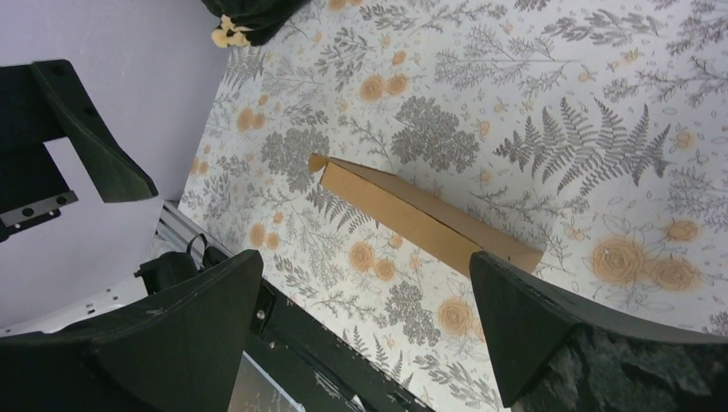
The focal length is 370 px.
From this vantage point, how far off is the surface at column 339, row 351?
The surface at column 339, row 351 sits about 51 centimeters away.
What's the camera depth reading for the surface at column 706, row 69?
Approximately 33 centimeters.
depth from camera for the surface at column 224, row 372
Around 11 centimeters.
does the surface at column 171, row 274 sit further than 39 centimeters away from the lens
Yep
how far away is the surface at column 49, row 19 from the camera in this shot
Depth: 56 centimeters.
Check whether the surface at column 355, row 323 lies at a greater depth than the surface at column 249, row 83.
Nope
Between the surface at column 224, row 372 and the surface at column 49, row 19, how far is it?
I'd say 71 centimeters.
